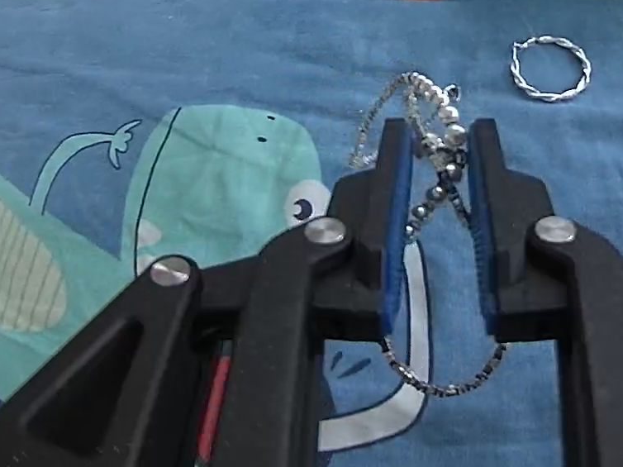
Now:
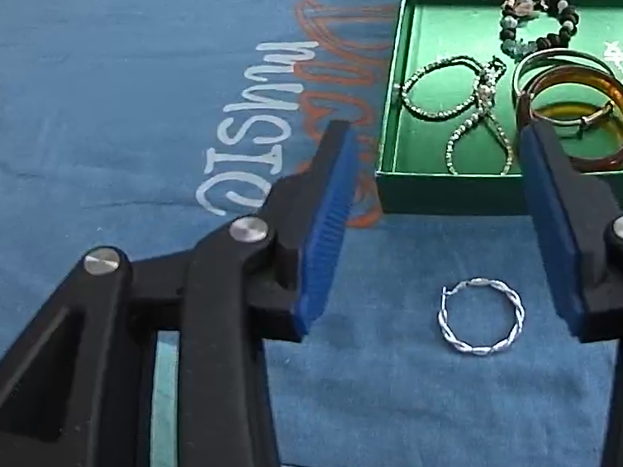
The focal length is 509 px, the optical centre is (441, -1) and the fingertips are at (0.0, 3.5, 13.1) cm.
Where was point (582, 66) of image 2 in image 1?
out of view
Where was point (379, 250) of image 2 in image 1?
[453, 14]
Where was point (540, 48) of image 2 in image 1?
out of view
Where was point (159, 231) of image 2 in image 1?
[234, 9]
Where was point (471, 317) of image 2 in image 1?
[541, 69]
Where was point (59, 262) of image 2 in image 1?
[124, 51]
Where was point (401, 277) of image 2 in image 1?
[474, 34]
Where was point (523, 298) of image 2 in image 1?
[589, 55]
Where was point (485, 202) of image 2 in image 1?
out of view
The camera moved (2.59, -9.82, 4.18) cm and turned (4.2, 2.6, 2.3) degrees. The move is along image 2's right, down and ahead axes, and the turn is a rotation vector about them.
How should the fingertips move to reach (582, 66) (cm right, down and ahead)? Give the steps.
In image 1: out of view, so can't triangulate
Depth by eye ≈ 30.7 cm
Right of the camera ≈ 8.9 cm
Down from the camera ≈ 4.2 cm
From the fingertips = (right, down, depth) − fingertips = (8.9, 4.2, 30.7) − (0.0, 3.5, 13.1) = (8.9, 0.7, 17.6) cm
Is that point where the fingertips would close? no
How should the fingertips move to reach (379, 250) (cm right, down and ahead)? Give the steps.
In image 1: (453, 14)
Lens distortion: too large to triangulate
Depth by eye ≈ 23.2 cm
Right of the camera ≈ -3.1 cm
Down from the camera ≈ 12.6 cm
From the fingertips = (right, down, depth) − fingertips = (-3.1, 12.6, 23.2) − (0.0, 3.5, 13.1) = (-3.1, 9.1, 10.1) cm
Is that point where the fingertips would close? no
